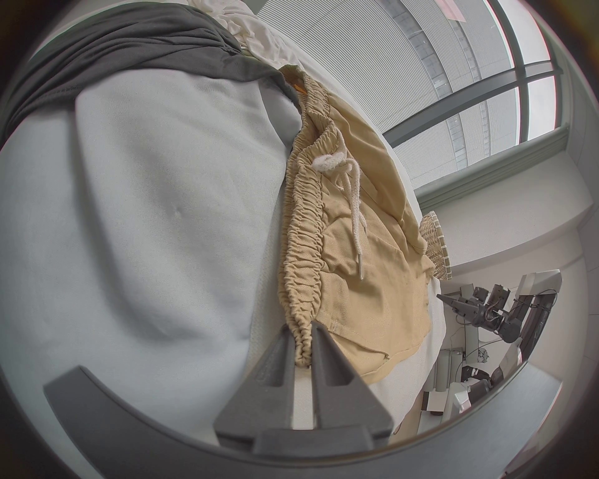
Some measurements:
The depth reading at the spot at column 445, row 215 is 1501 mm.
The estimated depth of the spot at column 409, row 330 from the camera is 212 mm.
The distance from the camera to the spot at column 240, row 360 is 65 mm.
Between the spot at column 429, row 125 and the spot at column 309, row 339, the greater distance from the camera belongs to the spot at column 429, row 125.
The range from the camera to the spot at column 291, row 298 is 82 mm.
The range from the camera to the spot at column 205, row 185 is 66 mm.
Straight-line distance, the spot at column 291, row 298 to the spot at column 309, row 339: 22 mm.
